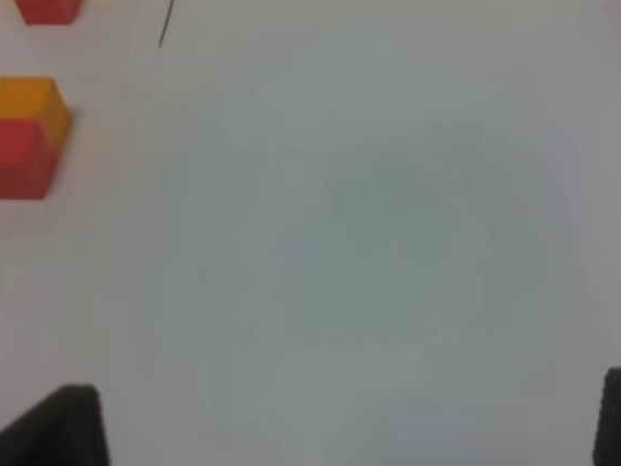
(1) closer to camera: the point at (347, 271) or the point at (261, 453)? Reply in plain English.
Solution: Should be the point at (261, 453).
(2) Assess if the red cube at (13, 158) is at a larger distance from the camera than the point at (127, 33). Yes or no?
Solution: no
(3) distance camera the point at (270, 27)
A rough figure will do. Reply in plain English.
Solution: Somewhere near 58 centimeters.
(4) Give an estimate of the distance between the red cube at (13, 158) and the point at (408, 43). A rough figure will do. Reply in plain English.
Solution: Around 32 centimeters, point to point.
